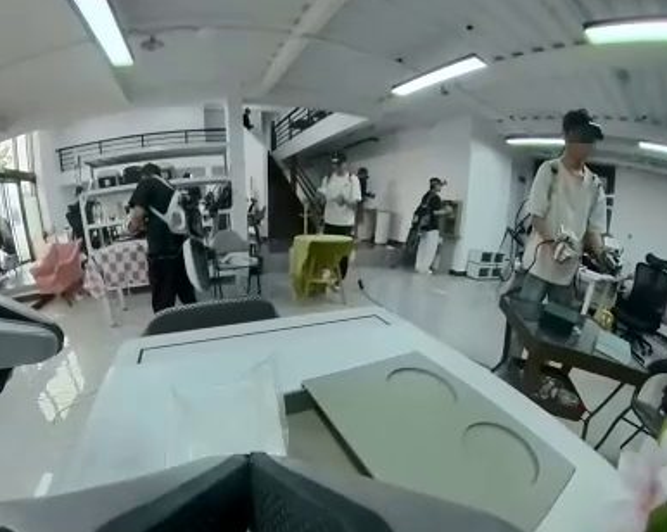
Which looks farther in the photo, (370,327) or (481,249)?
(481,249)

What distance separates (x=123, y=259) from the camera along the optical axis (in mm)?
2051

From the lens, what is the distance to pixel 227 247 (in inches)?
109.16

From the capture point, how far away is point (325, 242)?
272.0cm

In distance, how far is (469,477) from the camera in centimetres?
17.2

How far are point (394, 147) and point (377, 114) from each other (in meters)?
1.066

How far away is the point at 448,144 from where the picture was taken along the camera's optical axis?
15.757ft

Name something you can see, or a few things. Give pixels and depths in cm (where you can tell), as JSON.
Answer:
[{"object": "package", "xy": [206, 403]}, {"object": "lid", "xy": [455, 439], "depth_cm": 21.3}]

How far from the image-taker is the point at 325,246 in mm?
2758

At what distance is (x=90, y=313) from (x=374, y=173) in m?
6.118

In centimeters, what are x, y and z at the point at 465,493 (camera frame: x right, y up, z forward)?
(11.7, -16.2, 15.7)

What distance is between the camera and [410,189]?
5.607 meters

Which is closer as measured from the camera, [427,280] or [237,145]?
[237,145]

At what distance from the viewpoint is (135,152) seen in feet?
8.678

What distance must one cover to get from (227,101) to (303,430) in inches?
166.94

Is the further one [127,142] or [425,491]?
[127,142]

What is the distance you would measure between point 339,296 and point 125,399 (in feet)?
9.882

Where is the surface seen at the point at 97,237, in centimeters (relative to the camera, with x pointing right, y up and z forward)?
(-322.9, 60.4, 279.9)
